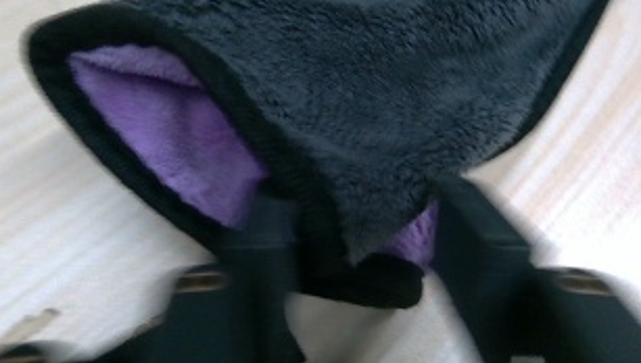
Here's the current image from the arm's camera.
Q1. which is nearer, the spot at pixel (57,26) or the spot at pixel (57,307)
[1] the spot at pixel (57,26)
[2] the spot at pixel (57,307)
A1. 1

Q2. How far from the camera would you say the spot at pixel (280,274) is?
[1] 3.5 centimetres
[2] 7.4 centimetres
A2. 2

Q3. Tell me the distance from the viewpoint to the spot at pixel (366,313).
[1] 12.6 centimetres
[2] 25.5 centimetres
A3. 1

Q4. Is the gap between the camera and the spot at pixel (149,82) smaller than 6 centimetres?
[1] No
[2] Yes
A4. 1

Q5. Give the depth of the spot at pixel (316,126) relative to the camera.
[1] 19.6 centimetres
[2] 10.4 centimetres
[3] 5.5 centimetres
[4] 37.2 centimetres
A5. 2

